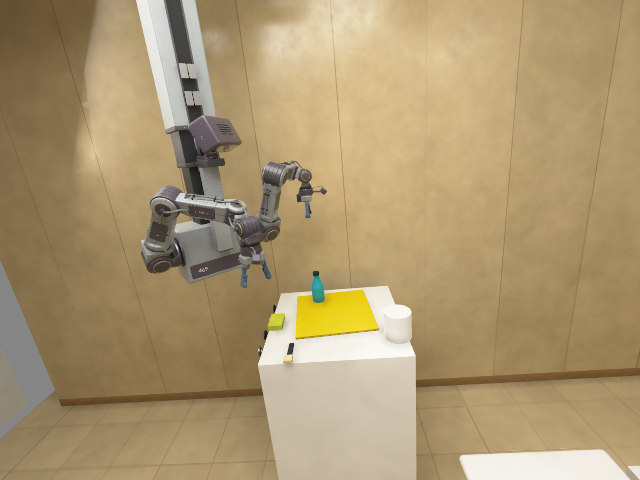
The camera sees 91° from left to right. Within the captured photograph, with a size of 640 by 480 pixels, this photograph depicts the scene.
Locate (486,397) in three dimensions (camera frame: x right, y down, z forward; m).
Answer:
(1.058, 1.001, 2.002)

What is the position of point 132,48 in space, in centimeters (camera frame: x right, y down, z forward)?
(-94.1, -96.1, 158.1)

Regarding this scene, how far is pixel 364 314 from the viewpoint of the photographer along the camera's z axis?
4.798 feet

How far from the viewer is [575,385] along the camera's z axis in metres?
2.02

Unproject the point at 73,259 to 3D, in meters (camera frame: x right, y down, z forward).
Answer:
(-1.516, 0.120, 1.938)

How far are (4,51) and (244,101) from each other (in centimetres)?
123.8

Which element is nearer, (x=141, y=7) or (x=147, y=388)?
(x=141, y=7)

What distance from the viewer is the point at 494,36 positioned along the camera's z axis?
4.975ft

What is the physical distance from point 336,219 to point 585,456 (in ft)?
4.59

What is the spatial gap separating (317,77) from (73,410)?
274.8cm

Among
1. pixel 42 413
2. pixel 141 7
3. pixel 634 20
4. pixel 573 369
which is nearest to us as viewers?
pixel 141 7

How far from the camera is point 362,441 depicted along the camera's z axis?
4.290 ft

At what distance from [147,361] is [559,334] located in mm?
2699

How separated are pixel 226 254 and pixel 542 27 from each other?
5.914ft

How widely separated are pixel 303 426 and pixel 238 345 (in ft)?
3.03

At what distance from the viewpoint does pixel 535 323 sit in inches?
77.44

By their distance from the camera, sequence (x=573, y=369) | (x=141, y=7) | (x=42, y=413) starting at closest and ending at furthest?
1. (x=141, y=7)
2. (x=573, y=369)
3. (x=42, y=413)

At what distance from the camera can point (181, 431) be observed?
6.483 feet

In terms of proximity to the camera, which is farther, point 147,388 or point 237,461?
point 147,388

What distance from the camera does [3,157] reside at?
1.76 metres

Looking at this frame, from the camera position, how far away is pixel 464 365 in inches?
81.70

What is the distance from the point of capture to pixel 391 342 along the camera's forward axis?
1262 millimetres
